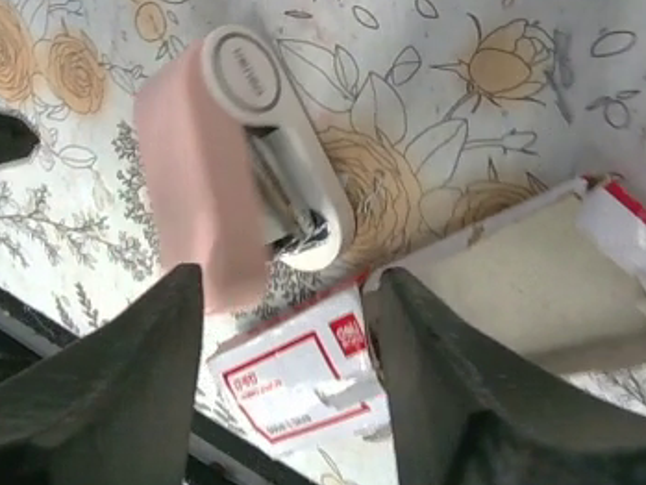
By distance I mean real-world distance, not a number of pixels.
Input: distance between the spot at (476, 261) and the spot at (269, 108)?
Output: About 62 mm, straight-line.
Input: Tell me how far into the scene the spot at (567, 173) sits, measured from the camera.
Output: Its depth is about 155 mm.
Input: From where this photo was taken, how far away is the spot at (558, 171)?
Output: 156 mm from the camera.
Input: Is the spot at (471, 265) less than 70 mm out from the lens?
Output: no
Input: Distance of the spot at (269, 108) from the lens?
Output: It's about 177 mm away.
